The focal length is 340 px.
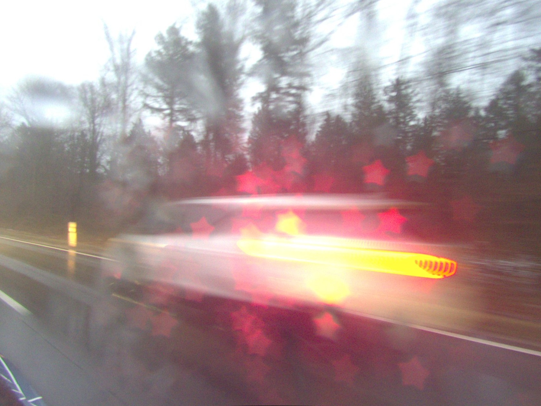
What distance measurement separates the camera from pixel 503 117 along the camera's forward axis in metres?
11.2

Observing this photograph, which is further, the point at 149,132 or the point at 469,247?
the point at 149,132

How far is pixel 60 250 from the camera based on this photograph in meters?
13.6

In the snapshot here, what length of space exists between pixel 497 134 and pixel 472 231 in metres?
11.3

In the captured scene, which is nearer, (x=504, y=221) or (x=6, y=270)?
(x=504, y=221)

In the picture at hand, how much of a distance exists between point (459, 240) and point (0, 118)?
77.8m

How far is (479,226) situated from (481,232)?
4 cm

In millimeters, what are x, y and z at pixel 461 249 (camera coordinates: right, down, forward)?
(1318, 309, 2312)

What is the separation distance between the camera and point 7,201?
43.1 meters

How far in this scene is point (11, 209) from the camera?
43917mm

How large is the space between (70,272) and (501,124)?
56.0 feet

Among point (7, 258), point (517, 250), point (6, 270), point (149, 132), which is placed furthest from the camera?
point (149, 132)

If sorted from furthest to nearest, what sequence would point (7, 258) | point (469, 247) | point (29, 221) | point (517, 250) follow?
point (29, 221)
point (7, 258)
point (469, 247)
point (517, 250)

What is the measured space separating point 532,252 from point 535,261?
5 centimetres

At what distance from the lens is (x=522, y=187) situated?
857 cm

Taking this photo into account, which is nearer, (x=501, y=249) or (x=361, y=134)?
(x=501, y=249)

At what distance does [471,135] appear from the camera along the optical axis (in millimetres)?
17922

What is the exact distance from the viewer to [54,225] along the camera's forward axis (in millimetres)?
34624

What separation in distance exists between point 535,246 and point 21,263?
38.9 feet

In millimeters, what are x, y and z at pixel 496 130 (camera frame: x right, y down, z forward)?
(6389, -1997, 9446)

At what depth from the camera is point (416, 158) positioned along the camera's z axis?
8.98ft

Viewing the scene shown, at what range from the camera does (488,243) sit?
2260 mm

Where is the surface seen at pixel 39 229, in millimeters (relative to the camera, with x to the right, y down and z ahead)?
(-22408, 2464, 33069)
